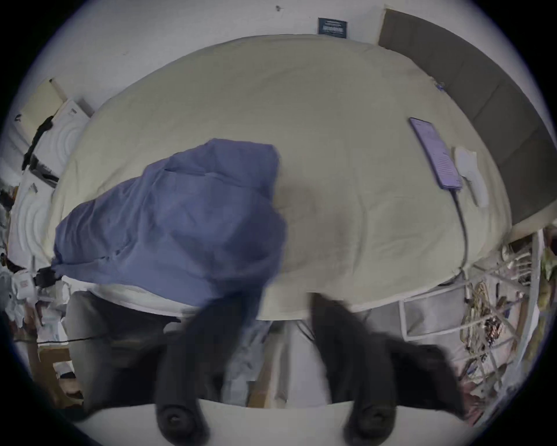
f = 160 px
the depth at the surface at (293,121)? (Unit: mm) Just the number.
223
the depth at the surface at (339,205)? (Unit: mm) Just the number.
184
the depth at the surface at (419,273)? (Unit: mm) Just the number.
158
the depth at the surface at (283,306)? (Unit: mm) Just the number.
162
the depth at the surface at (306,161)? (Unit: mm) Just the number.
201
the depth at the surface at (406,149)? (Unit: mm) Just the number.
202
